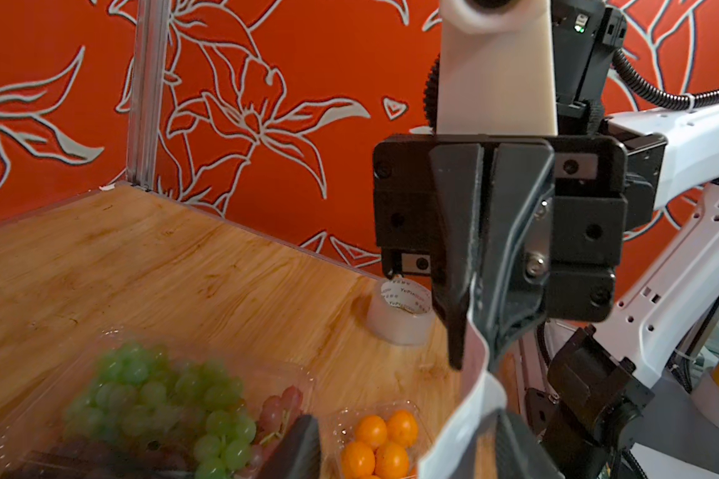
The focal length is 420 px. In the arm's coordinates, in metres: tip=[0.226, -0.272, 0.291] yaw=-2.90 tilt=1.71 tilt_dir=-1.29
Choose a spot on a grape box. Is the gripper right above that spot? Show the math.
Grape box: pixel (133, 449)
Going straight down, the gripper lands: below the image
Error right in the image ≈ -0.138 m
Error up in the image ≈ 0.146 m
Image right, in the arm's axes = (cos(yaw), sin(yaw)) = (cos(-2.90), sin(-2.90)) = (-0.971, -0.239)
Image up, in the arm's axes = (-sin(yaw), cos(yaw)) = (0.239, -0.971)
Move = error right × image right + error up × image up = -0.138 × (-0.971, -0.239) + 0.146 × (0.239, -0.971) = (0.169, -0.109) m
New position = tip + move = (0.226, -0.272) + (0.169, -0.109) = (0.395, -0.381) m
Distance to move = √(0.169² + (-0.109)²) = 0.201 m
Lined up (within 0.02 m)? 0.201 ≥ 0.02, so no
